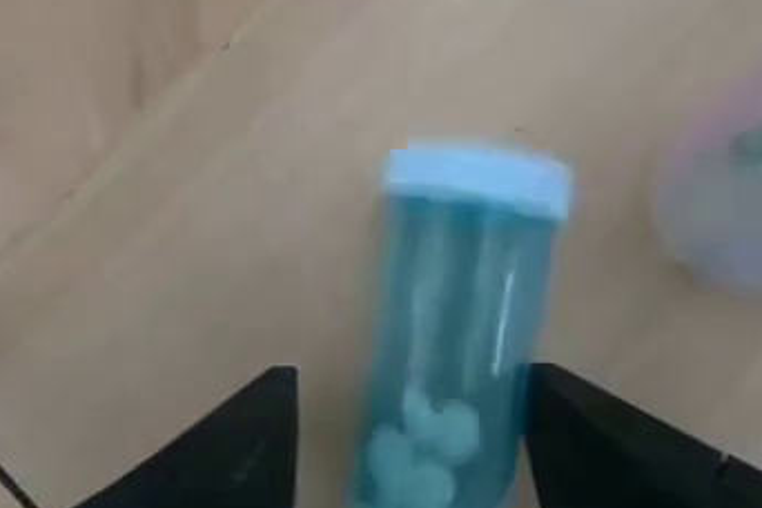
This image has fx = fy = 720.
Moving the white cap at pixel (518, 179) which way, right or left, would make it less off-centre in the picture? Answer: left
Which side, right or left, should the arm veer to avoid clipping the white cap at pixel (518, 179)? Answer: left
